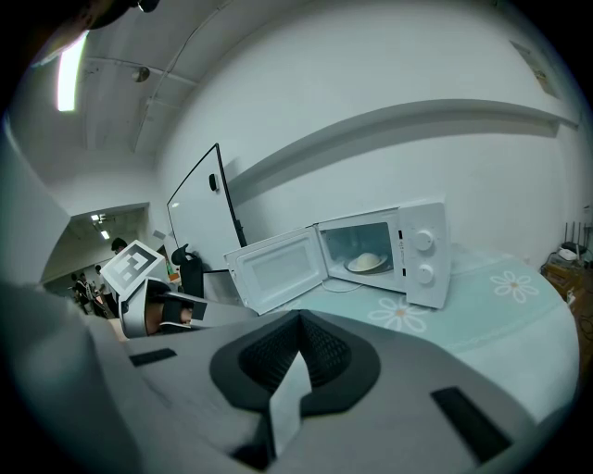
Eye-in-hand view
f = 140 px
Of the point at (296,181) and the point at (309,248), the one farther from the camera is the point at (296,181).
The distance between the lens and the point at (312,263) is 57.5 cm.
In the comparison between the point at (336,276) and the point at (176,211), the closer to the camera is the point at (336,276).
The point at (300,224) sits 101.1 cm from the camera.
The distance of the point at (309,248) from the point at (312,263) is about 6.4 cm.
